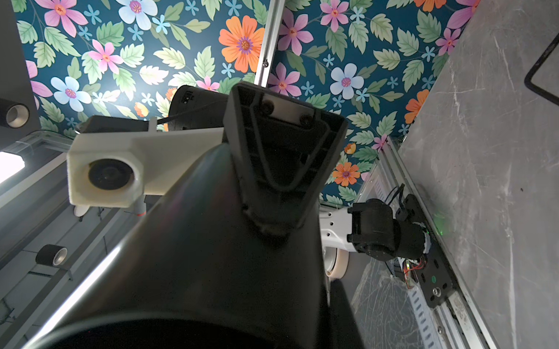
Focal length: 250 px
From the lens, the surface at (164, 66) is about 65.0 cm away.
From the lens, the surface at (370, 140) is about 69.4 cm away.
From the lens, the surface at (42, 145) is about 78.9 cm away.
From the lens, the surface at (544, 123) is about 26.3 cm away.
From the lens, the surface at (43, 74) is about 71.1 cm away.
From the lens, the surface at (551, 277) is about 23.8 cm away.
